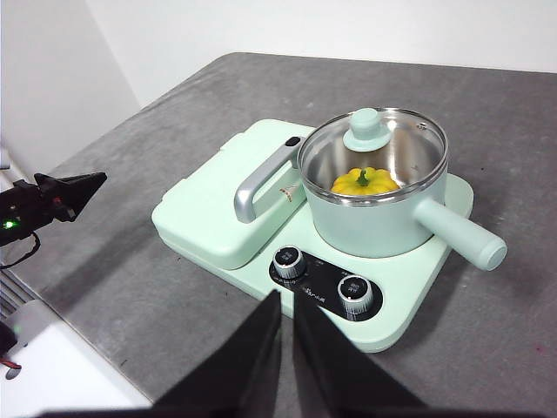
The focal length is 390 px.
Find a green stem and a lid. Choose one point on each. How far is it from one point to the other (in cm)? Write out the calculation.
Green stem: pixel (362, 180), depth ≈ 43.9 cm
Lid: pixel (399, 141), depth ≈ 43.7 cm
Difference across the image ≈ 5.9 cm
Depth difference = 43.9 - 43.7 = 0.2 cm
Total distance = √(difference across the image² + depth difference²) = √(5.9² + 0.2²) = 5.9 cm
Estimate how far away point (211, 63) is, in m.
1.11
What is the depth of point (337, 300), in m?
0.40
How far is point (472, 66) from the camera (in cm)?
76.6
